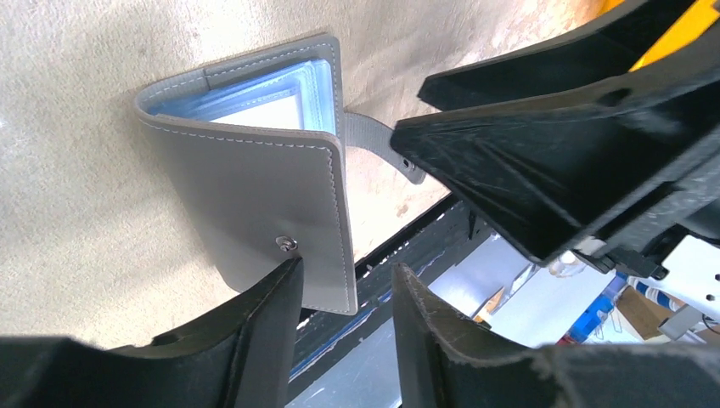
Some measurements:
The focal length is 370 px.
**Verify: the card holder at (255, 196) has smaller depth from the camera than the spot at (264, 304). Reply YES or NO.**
NO

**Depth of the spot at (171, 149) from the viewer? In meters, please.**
0.119m

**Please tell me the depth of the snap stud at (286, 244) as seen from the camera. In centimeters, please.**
14.0cm

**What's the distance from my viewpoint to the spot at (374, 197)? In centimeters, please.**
25.7cm

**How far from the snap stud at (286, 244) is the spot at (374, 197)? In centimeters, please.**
12.4cm

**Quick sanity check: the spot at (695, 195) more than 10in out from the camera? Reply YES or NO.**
NO

